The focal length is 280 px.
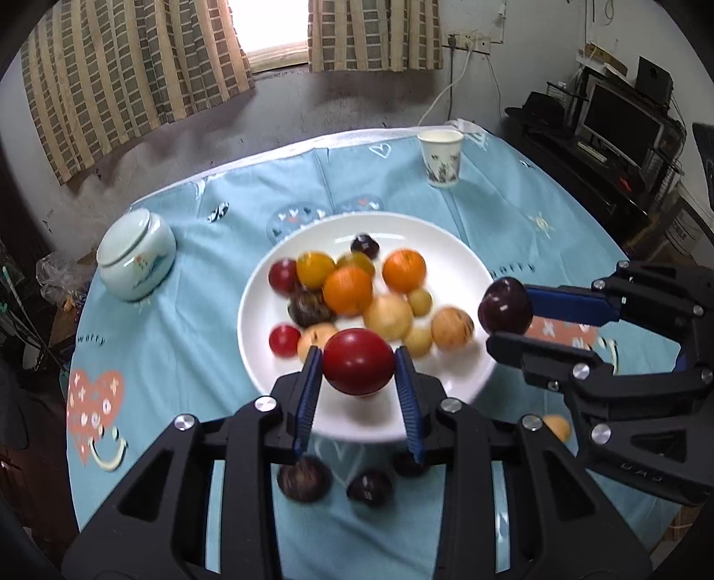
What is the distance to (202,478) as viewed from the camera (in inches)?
2.12

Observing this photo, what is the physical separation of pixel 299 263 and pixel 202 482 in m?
0.21

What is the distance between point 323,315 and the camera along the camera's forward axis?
9.76 inches

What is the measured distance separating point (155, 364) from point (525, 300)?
35.0 centimetres

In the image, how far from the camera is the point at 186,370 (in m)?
0.24

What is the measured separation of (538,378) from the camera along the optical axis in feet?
0.28

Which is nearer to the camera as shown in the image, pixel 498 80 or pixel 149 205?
pixel 149 205

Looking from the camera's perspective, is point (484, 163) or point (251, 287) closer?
point (251, 287)

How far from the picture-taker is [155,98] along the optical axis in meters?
0.53

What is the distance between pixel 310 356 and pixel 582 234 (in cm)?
43.8

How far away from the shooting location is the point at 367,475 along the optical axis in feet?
0.57

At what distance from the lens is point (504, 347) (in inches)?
4.21

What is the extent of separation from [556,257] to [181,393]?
1.589ft

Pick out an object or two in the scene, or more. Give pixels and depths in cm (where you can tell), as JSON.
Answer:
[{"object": "paper cup", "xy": [442, 156], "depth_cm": 36.4}, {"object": "pale lidded ceramic jar", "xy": [136, 256], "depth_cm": 26.8}, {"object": "wide white plate", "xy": [450, 250], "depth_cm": 29.7}, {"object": "monitor", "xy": [622, 120]}, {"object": "round table", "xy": [187, 356], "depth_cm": 24.8}, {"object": "red tomato", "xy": [358, 362], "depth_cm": 10.9}]

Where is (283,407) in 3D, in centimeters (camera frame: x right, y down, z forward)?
(-2.4, 4.0, 8.0)

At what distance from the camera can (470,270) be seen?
0.28 metres

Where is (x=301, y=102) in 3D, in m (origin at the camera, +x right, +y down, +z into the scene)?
(-0.197, -0.647, 0.818)

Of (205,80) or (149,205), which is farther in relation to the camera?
(205,80)
